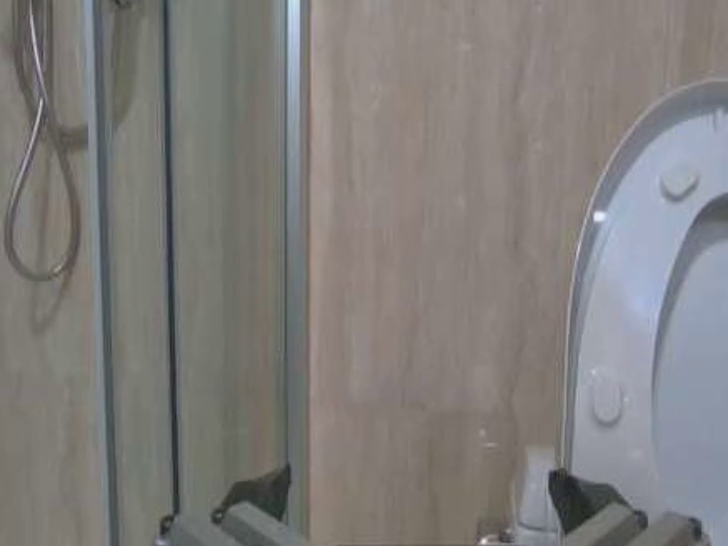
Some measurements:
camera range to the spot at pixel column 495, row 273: 0.896 m
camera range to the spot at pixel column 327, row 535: 0.977 m
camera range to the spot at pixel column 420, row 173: 0.914 m
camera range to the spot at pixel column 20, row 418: 1.084 m
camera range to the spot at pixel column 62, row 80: 1.035 m
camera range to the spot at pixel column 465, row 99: 0.894 m
